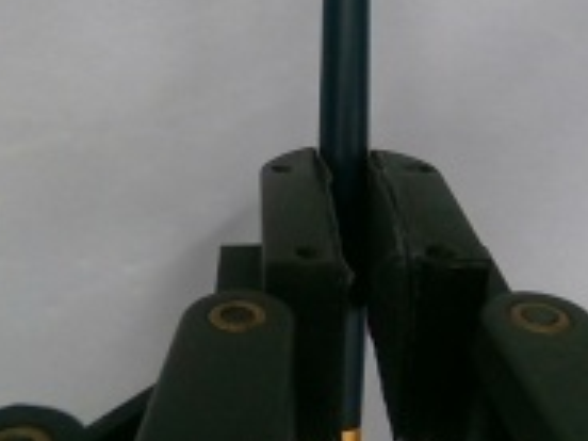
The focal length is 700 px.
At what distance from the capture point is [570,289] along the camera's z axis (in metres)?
0.148

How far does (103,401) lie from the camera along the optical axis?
0.461 ft

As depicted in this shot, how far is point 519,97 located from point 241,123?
5.5cm

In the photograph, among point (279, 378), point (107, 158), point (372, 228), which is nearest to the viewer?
point (279, 378)

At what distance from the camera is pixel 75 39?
0.414 feet

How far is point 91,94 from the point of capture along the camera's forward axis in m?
0.128

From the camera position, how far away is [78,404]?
14.0cm

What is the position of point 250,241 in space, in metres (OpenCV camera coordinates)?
(-0.009, 0.004, 0.137)

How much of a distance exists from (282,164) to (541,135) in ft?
0.227

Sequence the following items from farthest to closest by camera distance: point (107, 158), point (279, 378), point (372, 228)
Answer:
point (107, 158)
point (372, 228)
point (279, 378)

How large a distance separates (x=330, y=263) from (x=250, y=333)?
0.012 m

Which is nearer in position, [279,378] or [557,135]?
[279,378]

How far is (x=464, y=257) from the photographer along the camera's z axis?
0.252 feet

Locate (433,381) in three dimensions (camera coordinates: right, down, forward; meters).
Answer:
(0.016, 0.019, 0.081)

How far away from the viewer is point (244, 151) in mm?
134

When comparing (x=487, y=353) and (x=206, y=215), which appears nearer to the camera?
(x=487, y=353)

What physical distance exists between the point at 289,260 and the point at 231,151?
0.206ft

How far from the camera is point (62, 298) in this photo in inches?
5.33

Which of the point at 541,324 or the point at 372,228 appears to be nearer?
the point at 541,324

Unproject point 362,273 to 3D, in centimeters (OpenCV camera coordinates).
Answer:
(0.9, 0.7, 9.5)

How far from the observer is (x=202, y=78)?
130mm

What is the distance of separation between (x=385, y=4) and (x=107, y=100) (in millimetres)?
56

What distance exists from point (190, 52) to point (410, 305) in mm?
73
